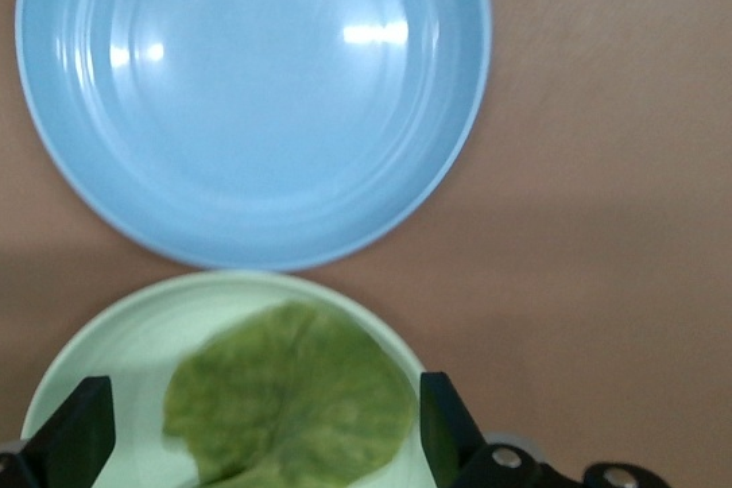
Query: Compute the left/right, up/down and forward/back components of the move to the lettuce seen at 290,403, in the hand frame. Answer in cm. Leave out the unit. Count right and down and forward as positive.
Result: 0.5, 4.8, 7.2
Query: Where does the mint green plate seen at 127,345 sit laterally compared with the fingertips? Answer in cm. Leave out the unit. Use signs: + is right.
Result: -7.0
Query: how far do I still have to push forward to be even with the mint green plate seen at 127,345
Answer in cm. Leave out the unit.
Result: 7.4
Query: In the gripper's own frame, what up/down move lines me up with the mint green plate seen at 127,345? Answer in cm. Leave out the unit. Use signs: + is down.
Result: 2.0
